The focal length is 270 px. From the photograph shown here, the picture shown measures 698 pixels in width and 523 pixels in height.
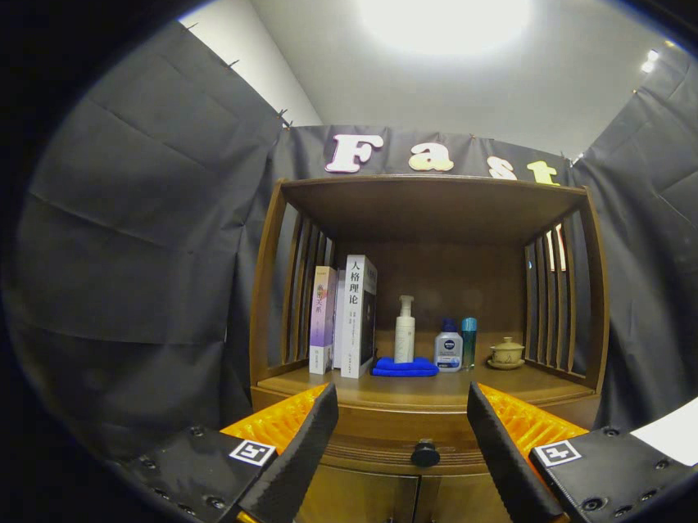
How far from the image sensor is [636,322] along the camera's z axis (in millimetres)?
575

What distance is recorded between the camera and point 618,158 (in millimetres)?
796

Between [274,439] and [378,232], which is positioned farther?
[378,232]

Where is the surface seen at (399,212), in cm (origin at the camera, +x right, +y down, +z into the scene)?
(10.3, -12.0, 55.3)

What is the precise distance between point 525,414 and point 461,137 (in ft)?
5.360

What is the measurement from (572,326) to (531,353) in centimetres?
22.4

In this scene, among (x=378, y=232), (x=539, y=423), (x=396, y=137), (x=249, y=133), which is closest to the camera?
(x=539, y=423)

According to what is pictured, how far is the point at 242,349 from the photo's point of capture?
91.6cm

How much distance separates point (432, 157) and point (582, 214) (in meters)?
1.050

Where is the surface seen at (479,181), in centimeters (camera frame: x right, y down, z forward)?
(20.9, -15.9, 39.1)

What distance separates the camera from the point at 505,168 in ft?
3.950

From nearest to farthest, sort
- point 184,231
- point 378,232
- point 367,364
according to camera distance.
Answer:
point 367,364, point 378,232, point 184,231

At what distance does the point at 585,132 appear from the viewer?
4.539ft

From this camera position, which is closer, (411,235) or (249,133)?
(411,235)

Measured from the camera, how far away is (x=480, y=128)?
71.53 inches

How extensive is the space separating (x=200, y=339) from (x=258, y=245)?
48.2 centimetres

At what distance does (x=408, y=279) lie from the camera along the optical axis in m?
0.712

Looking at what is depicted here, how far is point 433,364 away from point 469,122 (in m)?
2.267

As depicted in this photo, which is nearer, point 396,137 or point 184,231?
point 184,231

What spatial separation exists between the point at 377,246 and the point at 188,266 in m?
0.665

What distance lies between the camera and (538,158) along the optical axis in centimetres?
124.9

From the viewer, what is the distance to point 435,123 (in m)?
1.970

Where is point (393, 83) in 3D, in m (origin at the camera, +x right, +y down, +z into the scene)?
(0.246, -1.689, 1.724)
